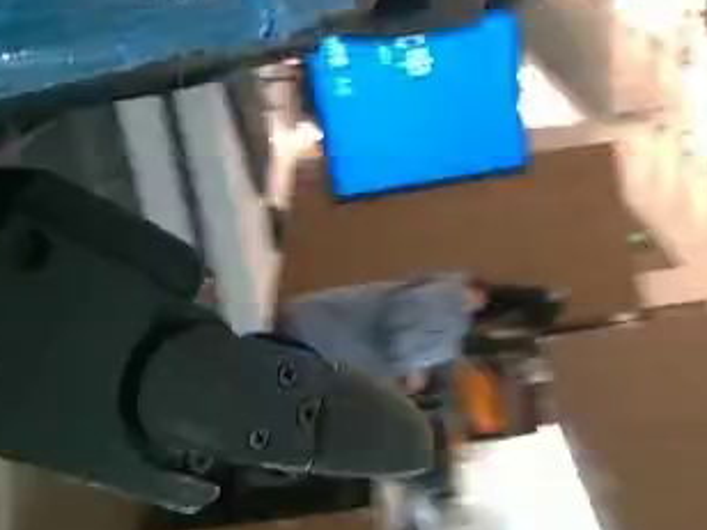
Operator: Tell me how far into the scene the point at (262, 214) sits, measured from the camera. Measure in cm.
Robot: 150.7 cm
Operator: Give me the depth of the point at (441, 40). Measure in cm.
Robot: 133.8 cm
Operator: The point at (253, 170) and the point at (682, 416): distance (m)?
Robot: 2.067 m
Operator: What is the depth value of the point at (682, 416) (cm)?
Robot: 296.2 cm
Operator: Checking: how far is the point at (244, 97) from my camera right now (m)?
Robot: 1.402 m
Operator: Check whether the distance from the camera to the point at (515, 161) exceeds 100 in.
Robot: No
